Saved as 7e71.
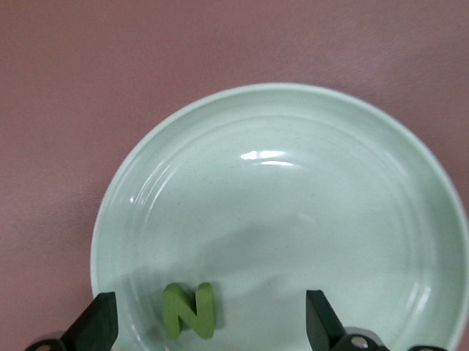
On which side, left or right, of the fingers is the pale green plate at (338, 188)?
Right.

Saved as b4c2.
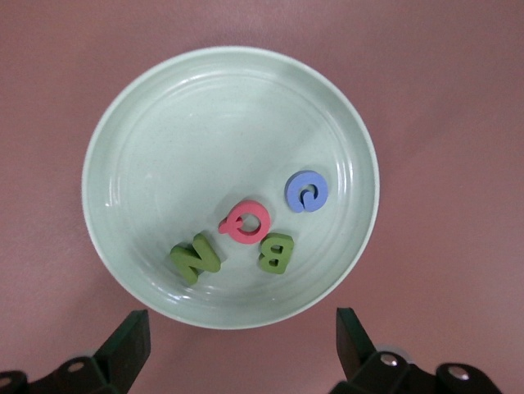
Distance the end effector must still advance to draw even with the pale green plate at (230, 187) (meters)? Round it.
0.08 m.

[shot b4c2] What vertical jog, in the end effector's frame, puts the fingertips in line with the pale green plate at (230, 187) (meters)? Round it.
Up by 0.06 m.

